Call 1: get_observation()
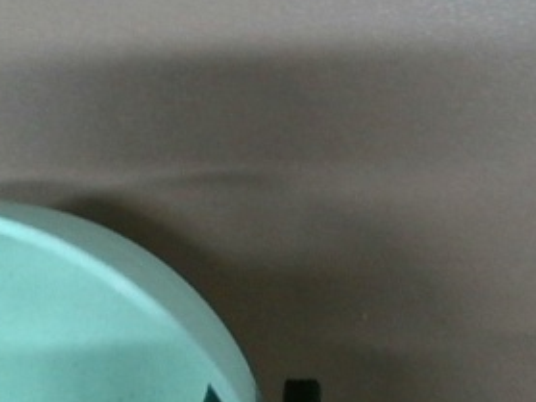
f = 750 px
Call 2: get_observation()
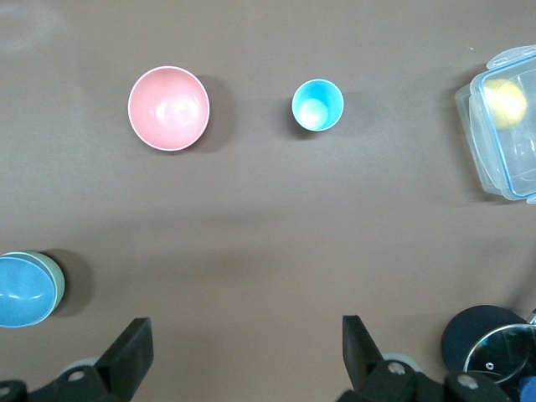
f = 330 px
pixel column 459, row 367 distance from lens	54cm
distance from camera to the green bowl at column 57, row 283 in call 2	57cm
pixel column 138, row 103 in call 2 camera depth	54cm
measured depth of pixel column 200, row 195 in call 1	18cm
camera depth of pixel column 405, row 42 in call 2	54cm
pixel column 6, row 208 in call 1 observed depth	16cm
